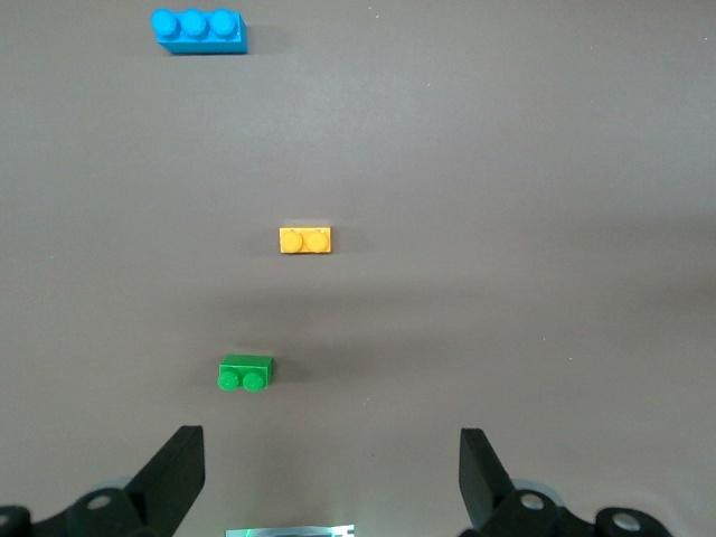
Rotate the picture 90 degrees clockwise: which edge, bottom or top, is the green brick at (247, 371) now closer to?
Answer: top
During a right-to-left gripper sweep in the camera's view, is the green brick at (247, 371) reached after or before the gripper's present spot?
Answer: after
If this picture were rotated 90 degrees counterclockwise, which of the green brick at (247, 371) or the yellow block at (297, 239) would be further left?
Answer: the yellow block
